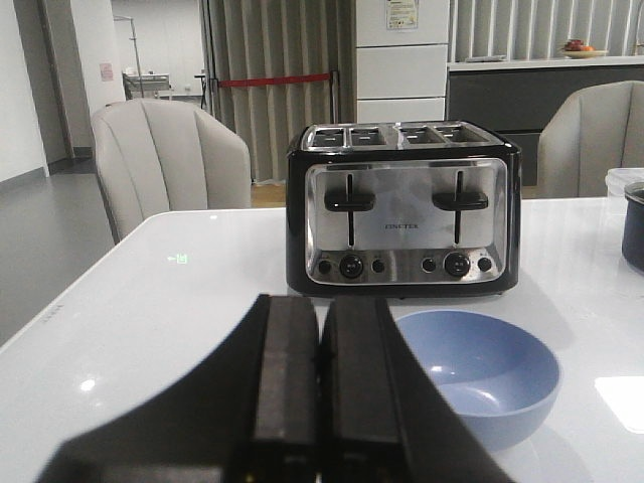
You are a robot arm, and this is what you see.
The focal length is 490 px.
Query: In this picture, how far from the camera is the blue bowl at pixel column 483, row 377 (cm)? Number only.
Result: 41.0
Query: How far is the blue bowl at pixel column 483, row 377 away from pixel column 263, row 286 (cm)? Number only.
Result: 30.0
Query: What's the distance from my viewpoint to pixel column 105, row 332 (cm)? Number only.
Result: 52.8
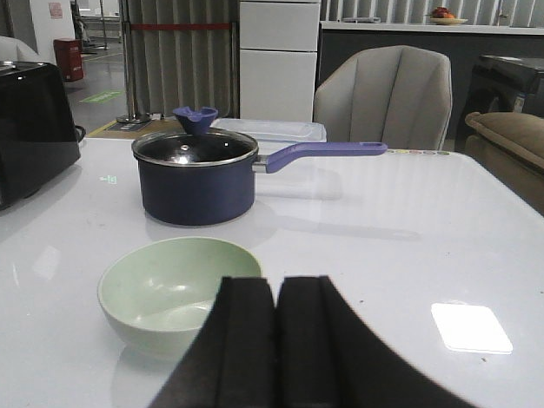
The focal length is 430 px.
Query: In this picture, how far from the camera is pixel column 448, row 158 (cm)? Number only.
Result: 85.9
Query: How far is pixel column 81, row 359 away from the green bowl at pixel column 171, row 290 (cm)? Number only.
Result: 10.6
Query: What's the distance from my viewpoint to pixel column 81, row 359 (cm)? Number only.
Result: 35.3
